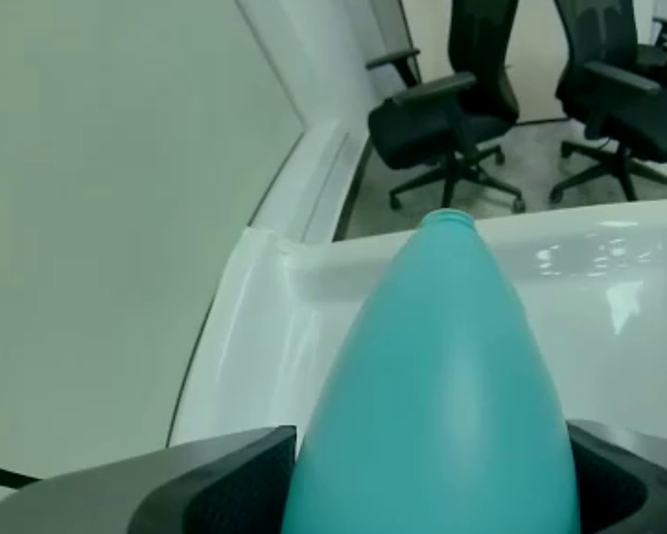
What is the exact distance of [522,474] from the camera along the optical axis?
5.0cm

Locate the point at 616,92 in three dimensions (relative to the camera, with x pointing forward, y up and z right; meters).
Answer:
(0.470, 0.546, 0.762)

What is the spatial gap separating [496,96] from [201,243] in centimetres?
116.3

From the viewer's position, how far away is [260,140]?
123.6cm

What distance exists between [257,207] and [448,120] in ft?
2.695

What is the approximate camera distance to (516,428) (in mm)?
56

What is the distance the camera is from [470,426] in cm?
5.9

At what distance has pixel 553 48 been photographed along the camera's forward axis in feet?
3.410

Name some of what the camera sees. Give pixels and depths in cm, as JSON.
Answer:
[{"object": "teal bottle", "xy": [432, 424], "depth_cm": 6.1}]

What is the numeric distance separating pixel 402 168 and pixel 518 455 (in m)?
1.033

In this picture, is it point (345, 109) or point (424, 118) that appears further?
point (345, 109)

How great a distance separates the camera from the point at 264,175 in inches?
49.40

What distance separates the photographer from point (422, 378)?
0.070m

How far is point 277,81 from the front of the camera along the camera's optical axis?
4.371 ft

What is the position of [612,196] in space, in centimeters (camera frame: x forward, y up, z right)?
(89.4, 38.4, 129.6)

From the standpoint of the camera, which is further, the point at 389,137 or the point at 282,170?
the point at 282,170

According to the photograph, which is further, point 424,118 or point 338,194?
point 338,194

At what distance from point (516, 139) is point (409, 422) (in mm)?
1893
